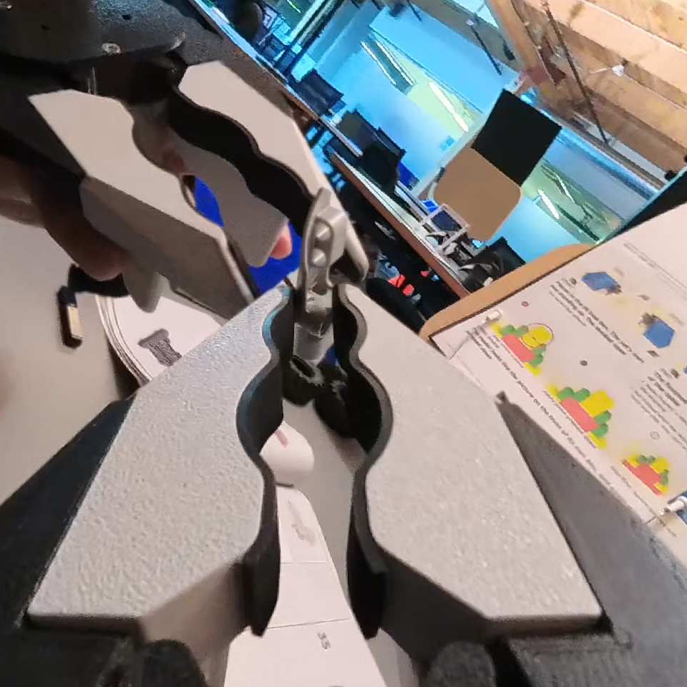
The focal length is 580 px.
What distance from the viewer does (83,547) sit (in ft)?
0.23

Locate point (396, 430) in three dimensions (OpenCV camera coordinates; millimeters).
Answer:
(8, 13, 89)

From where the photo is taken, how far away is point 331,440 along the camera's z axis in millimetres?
523

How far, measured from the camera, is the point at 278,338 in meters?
0.12

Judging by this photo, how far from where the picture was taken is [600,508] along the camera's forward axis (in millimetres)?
78

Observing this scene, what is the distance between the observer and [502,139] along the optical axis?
2118 mm

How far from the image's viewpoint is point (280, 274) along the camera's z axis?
621mm

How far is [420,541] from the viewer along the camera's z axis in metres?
0.07

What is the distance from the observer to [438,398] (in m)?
0.10

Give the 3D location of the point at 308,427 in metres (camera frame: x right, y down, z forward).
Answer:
(-0.033, 0.074, 0.505)

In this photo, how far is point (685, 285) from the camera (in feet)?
1.91

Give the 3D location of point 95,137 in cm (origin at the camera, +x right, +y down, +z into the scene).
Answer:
(-7.3, -6.0, 16.5)
